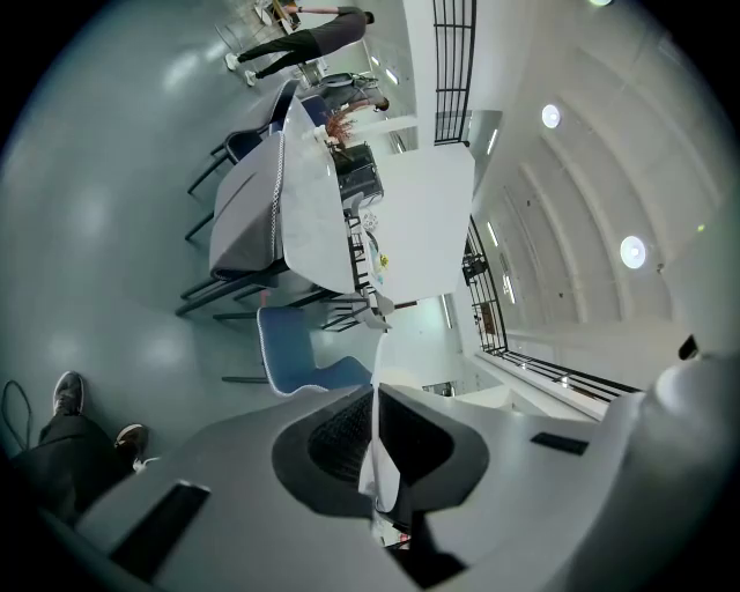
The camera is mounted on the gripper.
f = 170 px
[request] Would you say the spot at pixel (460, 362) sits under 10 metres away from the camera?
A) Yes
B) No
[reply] A
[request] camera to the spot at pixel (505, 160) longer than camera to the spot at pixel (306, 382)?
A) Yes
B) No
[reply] A
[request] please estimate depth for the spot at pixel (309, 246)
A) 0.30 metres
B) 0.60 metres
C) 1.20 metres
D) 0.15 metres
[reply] B
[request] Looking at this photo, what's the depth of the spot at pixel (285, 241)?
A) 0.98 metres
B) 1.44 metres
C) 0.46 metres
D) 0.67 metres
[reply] C
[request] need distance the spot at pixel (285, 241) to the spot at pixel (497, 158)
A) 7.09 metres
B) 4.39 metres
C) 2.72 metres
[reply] A
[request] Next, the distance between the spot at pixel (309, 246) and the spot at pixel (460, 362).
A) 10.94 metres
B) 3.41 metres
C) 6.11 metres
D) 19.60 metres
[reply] C
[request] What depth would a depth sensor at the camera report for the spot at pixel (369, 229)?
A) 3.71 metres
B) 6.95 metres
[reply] A
